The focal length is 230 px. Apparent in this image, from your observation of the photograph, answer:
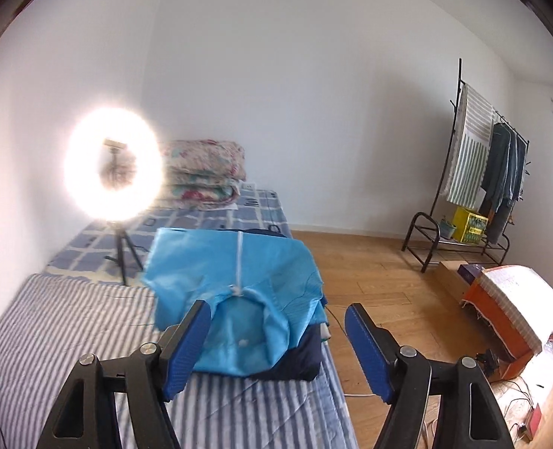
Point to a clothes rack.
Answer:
(476,169)

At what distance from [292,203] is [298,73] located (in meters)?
1.002

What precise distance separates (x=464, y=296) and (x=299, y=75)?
187.9cm

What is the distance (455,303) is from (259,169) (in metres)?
1.687

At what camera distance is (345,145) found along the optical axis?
1.645m

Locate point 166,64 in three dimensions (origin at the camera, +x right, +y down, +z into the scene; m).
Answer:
(-0.773, -1.169, 1.228)

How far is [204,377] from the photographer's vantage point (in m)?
0.367

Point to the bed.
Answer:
(67, 319)

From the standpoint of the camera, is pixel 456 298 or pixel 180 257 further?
pixel 456 298

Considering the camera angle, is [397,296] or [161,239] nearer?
[161,239]

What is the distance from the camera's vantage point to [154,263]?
38.9cm

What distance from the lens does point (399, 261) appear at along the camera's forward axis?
1568 mm

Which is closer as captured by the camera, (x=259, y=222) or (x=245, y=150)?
(x=259, y=222)

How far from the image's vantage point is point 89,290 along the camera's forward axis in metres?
0.494

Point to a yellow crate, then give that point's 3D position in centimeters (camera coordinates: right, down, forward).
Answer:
(469, 224), at (170.0, -5.0, 151.5)

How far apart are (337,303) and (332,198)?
973 millimetres

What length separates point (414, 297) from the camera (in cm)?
117.1

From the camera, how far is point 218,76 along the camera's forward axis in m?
1.337

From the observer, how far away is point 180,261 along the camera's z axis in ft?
1.351

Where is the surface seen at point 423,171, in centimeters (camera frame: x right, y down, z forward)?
(133.9, -51.1, 176.6)
